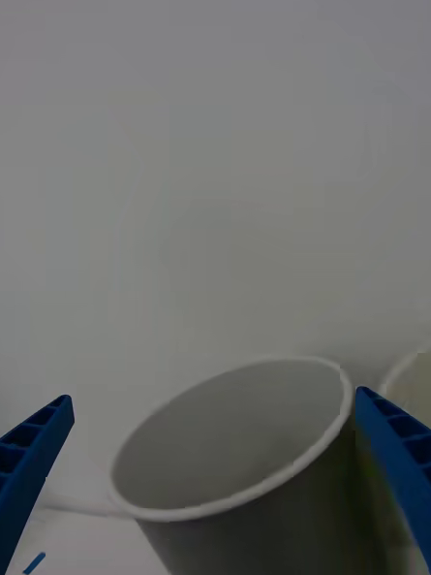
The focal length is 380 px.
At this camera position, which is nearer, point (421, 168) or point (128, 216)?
point (421, 168)

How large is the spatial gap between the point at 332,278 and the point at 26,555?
0.655 m

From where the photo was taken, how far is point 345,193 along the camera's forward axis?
0.296 meters

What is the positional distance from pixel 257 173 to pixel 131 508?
0.879ft

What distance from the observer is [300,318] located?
0.347 meters

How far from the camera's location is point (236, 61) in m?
0.315

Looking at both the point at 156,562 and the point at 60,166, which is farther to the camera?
the point at 156,562

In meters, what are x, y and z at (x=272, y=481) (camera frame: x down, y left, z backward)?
(0.110, -0.032, -0.213)

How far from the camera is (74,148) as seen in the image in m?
0.407

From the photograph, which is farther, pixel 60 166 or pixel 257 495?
pixel 60 166

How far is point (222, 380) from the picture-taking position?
1.300 ft

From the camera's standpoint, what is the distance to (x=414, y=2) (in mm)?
249

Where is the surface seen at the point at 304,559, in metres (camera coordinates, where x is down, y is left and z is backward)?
(0.168, -0.055, -0.231)

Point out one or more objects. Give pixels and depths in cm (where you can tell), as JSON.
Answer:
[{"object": "gray bin", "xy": [239, 470]}, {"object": "light green bin", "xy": [420, 378], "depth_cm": 27.3}]

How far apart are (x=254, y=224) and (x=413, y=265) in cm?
13.1

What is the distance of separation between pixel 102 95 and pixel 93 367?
323mm

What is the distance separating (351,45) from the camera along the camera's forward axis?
0.275 metres

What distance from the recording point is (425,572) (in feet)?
1.163
